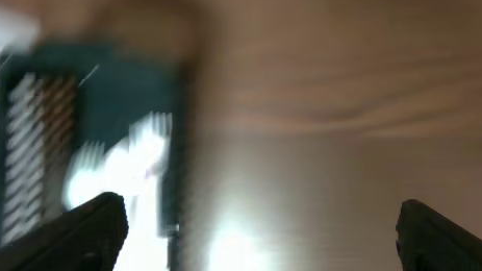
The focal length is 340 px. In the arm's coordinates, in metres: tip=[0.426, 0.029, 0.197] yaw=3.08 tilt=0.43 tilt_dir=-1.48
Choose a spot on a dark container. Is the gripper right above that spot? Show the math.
Dark container: at (84, 122)
Spot straight below the gripper: (276, 136)
Error right in the picture ≈ -0.178 m
Error up in the picture ≈ 0.011 m
Picture right, in the arm's axes = (cos(yaw), sin(yaw)) = (cos(3.08), sin(3.08)) = (-0.998, 0.062)
Picture up, in the arm's axes = (-sin(yaw), cos(yaw)) = (-0.062, -0.998)
Move = error right × picture right + error up × picture up = -0.178 × (-0.998, 0.062) + 0.011 × (-0.062, -0.998) = (0.177, -0.022) m
Target = tip + move = (0.426, 0.029) + (0.177, -0.022) = (0.603, 0.007) m
Distance to move = √(0.177² + (-0.022)²) = 0.178 m
Lined up (within 0.02 m)? 0.178 ≥ 0.02, so no
